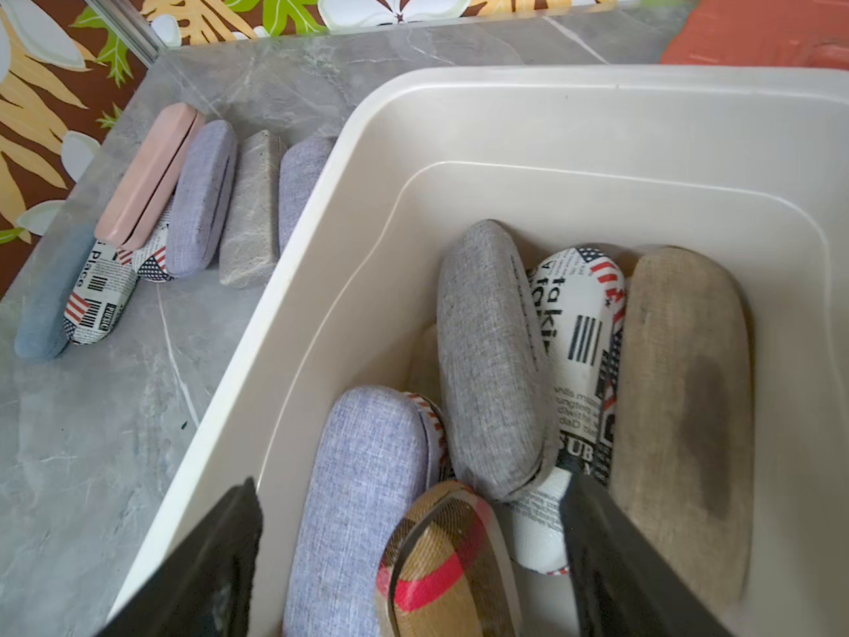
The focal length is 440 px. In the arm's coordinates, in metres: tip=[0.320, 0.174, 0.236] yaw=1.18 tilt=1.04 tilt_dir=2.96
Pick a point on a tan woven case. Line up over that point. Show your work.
Tan woven case: pixel (682, 412)
Spot straight below the gripper: (483, 526)
Error right in the picture ≈ 0.088 m
Error up in the picture ≈ 0.043 m
Picture right, in the arm's axes = (cos(yaw), sin(yaw)) = (cos(1.18), sin(1.18)) = (0.381, 0.925)
Picture up, in the arm's axes = (-sin(yaw), cos(yaw)) = (-0.925, 0.381)
Move = error right * picture right + error up * picture up = 0.088 * (0.381, 0.925) + 0.043 * (-0.925, 0.381) = (-0.006, 0.098) m
Target = tip + move = (0.320, 0.174) + (-0.006, 0.098) = (0.314, 0.272) m
Distance to move = sqrt((-0.006)^2 + 0.098^2) = 0.098 m
Lined up before the move (within 0.02 m)? 0.098 >= 0.02, so no
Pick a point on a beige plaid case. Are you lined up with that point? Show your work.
Beige plaid case: pixel (442, 575)
Spot straight below the gripper: (483, 526)
Error right in the picture ≈ -0.015 m
Error up in the picture ≈ -0.015 m
Picture right, in the arm's axes = (cos(yaw), sin(yaw)) = (cos(1.18), sin(1.18)) = (0.381, 0.925)
Picture up, in the arm's axes = (-sin(yaw), cos(yaw)) = (-0.925, 0.381)
Move = error right * picture right + error up * picture up = -0.015 * (0.381, 0.925) + (-0.015) * (-0.925, 0.381) = (0.008, -0.020) m
Target = tip + move = (0.320, 0.174) + (0.008, -0.020) = (0.328, 0.154) m
Distance to move = sqrt(0.008^2 + (-0.020)^2) = 0.022 m
Lined up (within 0.02 m)? 0.022 >= 0.02, so no
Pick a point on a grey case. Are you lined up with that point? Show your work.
Grey case: pixel (491, 358)
Spot straight below the gripper: (483, 526)
Error right in the picture ≈ 0.008 m
Error up in the picture ≈ 0.066 m
Picture right, in the arm's axes = (cos(yaw), sin(yaw)) = (cos(1.18), sin(1.18)) = (0.381, 0.925)
Picture up, in the arm's axes = (-sin(yaw), cos(yaw)) = (-0.925, 0.381)
Move = error right * picture right + error up * picture up = 0.008 * (0.381, 0.925) + 0.066 * (-0.925, 0.381) = (-0.058, 0.033) m
Target = tip + move = (0.320, 0.174) + (-0.058, 0.033) = (0.262, 0.207) m
Distance to move = sqrt((-0.058)^2 + 0.033^2) = 0.067 m
Lined up (within 0.02 m)? 0.067 >= 0.02, so no
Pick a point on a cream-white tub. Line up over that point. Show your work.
Cream-white tub: pixel (655, 86)
Spot straight below the gripper: (483, 526)
Error right in the picture ≈ 0.093 m
Error up in the picture ≈ 0.143 m
Picture right, in the arm's axes = (cos(yaw), sin(yaw)) = (cos(1.18), sin(1.18)) = (0.381, 0.925)
Picture up, in the arm's axes = (-sin(yaw), cos(yaw)) = (-0.925, 0.381)
Move = error right * picture right + error up * picture up = 0.093 * (0.381, 0.925) + 0.143 * (-0.925, 0.381) = (-0.097, 0.141) m
Target = tip + move = (0.320, 0.174) + (-0.097, 0.141) = (0.223, 0.315) m
Distance to move = sqrt((-0.097)^2 + 0.141^2) = 0.171 m
Lined up before the move (within 0.02 m)? 0.171 >= 0.02, so no
